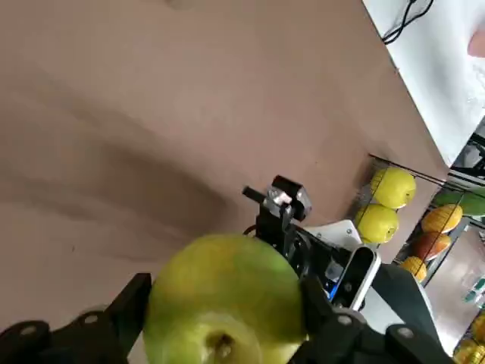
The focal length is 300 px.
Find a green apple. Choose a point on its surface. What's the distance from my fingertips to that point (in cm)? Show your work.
Where the fingertips would meet: at (228, 281), depth ≈ 15.6 cm
Green apple: at (224, 301), depth ≈ 11.9 cm
Forward = object depth - fingertip depth = 11.9 - 15.6 = -3.7 cm
Right of the fingertips ≈ 0.1 cm
Down from the fingertips ≈ -0.4 cm
Total distance = √(forward² + right² + down²) = √((-3.7)² + 0.1² + (-0.4)²) = 3.7 cm
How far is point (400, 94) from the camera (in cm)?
76.7
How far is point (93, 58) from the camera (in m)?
0.363
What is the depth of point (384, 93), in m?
0.726
